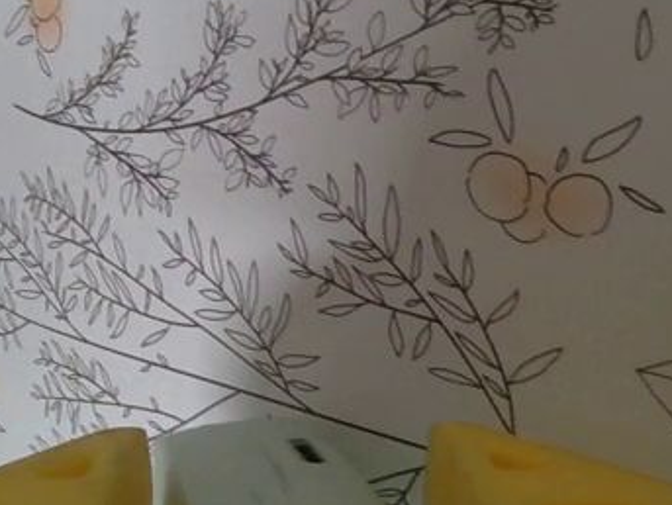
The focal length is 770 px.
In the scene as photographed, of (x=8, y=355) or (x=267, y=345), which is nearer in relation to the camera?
(x=267, y=345)

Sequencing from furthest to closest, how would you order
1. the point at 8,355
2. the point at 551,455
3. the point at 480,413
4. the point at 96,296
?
the point at 8,355, the point at 96,296, the point at 480,413, the point at 551,455

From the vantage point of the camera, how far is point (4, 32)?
6.36 inches

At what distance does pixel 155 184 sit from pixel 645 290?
0.086 metres

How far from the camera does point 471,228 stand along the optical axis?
0.107 metres

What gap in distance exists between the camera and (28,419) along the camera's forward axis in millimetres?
174

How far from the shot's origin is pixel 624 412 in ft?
0.327

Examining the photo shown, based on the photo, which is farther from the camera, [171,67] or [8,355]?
[8,355]

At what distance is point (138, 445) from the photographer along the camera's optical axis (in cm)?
8.8

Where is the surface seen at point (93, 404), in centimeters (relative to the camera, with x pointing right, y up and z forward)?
(-5.1, -3.1, 16.0)

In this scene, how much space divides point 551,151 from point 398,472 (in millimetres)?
53

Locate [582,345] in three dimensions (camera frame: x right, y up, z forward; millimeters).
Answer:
(31, -12, 101)

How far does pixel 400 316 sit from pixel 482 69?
38 millimetres

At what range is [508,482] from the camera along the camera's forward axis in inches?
3.08

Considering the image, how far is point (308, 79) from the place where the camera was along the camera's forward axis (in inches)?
4.66

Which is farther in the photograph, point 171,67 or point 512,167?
point 171,67

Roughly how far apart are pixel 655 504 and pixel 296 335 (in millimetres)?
64

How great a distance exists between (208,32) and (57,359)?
81 millimetres

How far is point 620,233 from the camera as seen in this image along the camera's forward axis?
96 millimetres

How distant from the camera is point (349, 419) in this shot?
12.3 cm

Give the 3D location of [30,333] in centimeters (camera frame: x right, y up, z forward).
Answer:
(-6.9, -1.8, 17.0)

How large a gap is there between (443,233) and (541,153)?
0.018 m

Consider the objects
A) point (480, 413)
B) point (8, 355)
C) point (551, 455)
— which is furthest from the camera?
point (8, 355)
